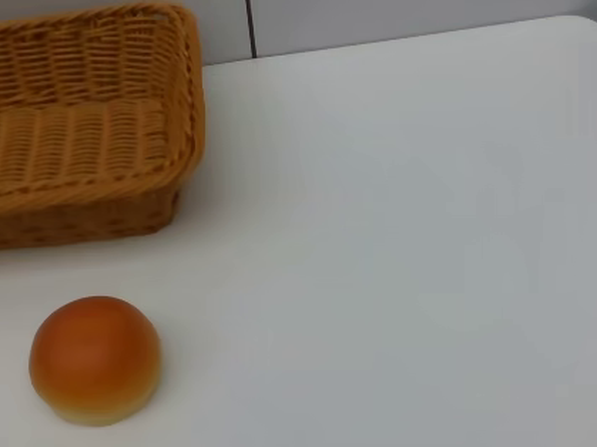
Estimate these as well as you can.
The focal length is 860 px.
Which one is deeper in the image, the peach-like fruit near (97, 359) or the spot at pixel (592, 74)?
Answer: The spot at pixel (592, 74).
